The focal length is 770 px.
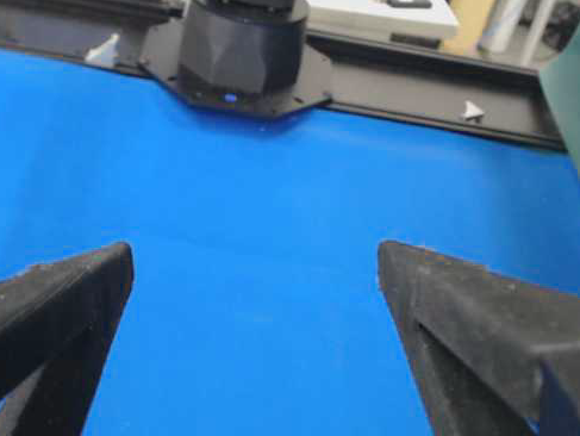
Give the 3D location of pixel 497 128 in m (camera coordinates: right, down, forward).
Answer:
(0.217, -0.094, 0.819)

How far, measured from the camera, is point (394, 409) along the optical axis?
0.52 m

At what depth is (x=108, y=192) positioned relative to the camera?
0.62 metres

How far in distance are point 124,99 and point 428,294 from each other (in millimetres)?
640

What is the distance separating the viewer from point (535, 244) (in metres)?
0.69

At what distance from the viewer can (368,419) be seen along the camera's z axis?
509 mm

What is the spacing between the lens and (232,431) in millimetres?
477

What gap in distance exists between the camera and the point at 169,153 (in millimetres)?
681

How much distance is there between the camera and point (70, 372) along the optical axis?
127 mm

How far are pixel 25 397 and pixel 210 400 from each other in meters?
0.38

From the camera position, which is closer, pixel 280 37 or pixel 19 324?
pixel 19 324

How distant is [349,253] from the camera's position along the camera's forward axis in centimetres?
63.0

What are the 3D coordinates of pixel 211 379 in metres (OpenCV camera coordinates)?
(-0.051, 0.105, 0.504)

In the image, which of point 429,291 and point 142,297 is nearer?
point 429,291

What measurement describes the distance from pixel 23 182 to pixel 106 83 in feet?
0.56

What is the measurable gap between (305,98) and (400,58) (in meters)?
0.19

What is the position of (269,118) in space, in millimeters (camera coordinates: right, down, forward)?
(-19, -95, 737)

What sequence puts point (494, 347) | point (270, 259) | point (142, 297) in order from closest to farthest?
1. point (494, 347)
2. point (142, 297)
3. point (270, 259)

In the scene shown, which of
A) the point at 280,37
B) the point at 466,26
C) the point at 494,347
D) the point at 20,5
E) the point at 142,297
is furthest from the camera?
the point at 466,26

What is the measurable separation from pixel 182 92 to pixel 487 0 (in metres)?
1.66

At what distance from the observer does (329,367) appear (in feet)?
1.75

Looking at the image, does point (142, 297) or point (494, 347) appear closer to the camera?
point (494, 347)

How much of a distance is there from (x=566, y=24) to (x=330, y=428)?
2180mm
